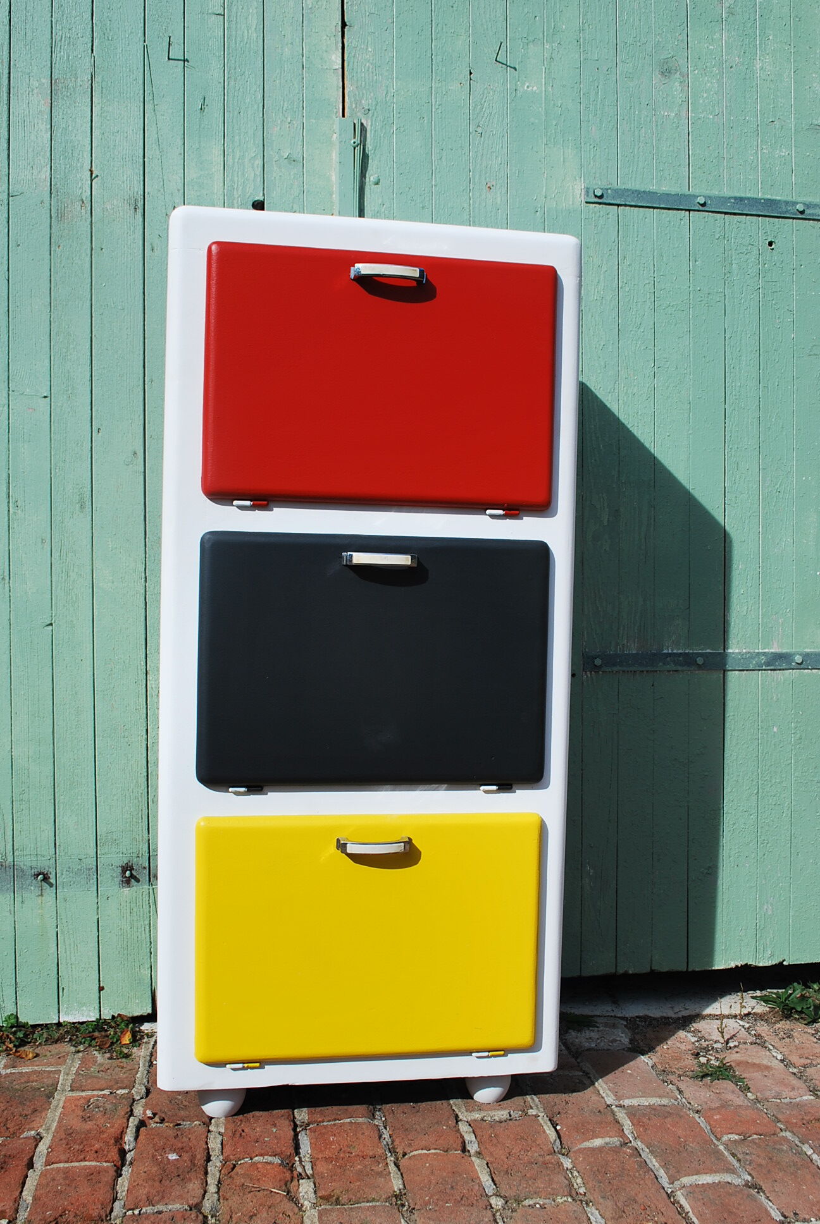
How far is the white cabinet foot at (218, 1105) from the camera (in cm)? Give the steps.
Opposite edges: (198, 1098), (245, 1096)
Real size ≈ 7.1 cm
Size in pixels = √((245 − 198)² + (1098 − 1096)²) = 47 px
Focal length ≈ 1120 px
Distance from the camera = focal length × real size ÷ size in pixels = 1120 × 7.1 ÷ 47 = 169.2 cm
